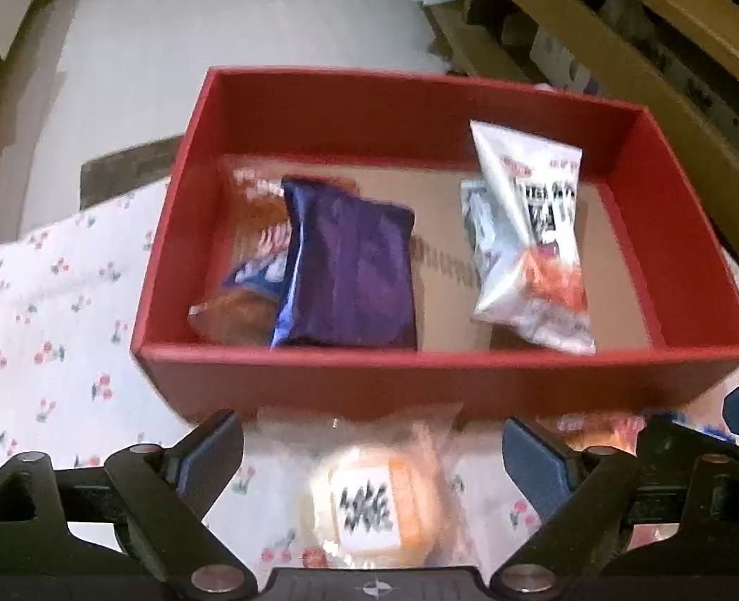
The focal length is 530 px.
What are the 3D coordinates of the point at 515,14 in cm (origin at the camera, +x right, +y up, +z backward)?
(22.7, 45.0, -71.4)

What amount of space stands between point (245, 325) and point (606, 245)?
23.1cm

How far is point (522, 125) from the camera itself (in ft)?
1.022

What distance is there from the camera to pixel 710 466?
0.080 m

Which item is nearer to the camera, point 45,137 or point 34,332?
point 34,332

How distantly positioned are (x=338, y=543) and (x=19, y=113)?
0.981 meters

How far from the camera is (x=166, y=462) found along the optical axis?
10.3 centimetres

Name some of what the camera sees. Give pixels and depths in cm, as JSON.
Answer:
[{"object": "orange crinkled wrapper", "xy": [251, 221], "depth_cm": 28.3}, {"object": "rectangular red box", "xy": [441, 383], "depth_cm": 20.0}, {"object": "glossy purple foil packet", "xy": [353, 278], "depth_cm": 24.3}, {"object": "white tablecloth", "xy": [5, 362], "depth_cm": 23.3}, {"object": "shiny white pouch", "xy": [532, 242], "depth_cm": 25.2}]

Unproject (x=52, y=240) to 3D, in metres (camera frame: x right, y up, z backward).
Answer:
(-0.192, 0.036, -0.275)

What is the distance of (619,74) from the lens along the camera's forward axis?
1.425ft

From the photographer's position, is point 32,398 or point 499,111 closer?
point 32,398

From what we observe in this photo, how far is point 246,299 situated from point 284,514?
9.9cm

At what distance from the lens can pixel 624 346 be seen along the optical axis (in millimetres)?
277

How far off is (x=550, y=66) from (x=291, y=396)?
67.3 centimetres

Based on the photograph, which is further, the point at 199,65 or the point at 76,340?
the point at 199,65

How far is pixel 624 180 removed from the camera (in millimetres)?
323

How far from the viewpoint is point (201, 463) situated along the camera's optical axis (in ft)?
0.360

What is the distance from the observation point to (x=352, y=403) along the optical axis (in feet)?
0.699
